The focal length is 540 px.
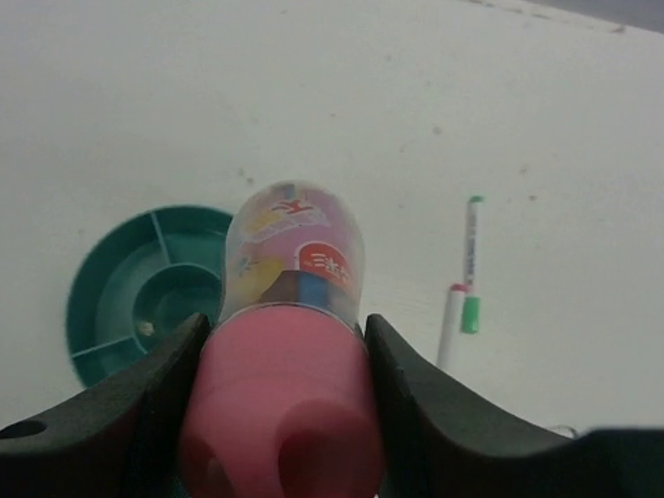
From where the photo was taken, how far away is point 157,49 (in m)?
0.47

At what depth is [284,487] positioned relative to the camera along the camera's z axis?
0.344 feet

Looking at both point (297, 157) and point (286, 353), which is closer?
point (286, 353)

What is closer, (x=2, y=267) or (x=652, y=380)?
(x=2, y=267)

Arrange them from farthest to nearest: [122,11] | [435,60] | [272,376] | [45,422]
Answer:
[435,60] → [122,11] → [272,376] → [45,422]

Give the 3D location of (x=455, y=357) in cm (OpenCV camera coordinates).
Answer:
(10.5, 9.2, 46.4)

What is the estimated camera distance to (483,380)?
46.5 cm

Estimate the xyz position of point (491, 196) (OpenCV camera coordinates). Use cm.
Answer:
(14.6, -4.8, 50.2)

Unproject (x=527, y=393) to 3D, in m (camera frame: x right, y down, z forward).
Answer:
(0.169, 0.125, 0.470)

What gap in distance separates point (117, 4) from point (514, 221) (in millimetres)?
407

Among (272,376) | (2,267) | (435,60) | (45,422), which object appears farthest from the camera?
(435,60)

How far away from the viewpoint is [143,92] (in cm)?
46.3

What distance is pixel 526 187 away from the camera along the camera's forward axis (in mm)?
510

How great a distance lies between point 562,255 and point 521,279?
48 millimetres

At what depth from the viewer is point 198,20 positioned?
48.6cm

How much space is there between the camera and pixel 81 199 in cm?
43.5

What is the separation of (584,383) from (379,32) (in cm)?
37.2

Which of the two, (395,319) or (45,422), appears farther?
(395,319)

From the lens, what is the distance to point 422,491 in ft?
0.26

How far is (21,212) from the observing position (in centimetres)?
42.4

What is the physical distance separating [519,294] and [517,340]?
4.1 centimetres

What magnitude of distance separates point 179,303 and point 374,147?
236mm

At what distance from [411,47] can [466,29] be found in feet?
0.20
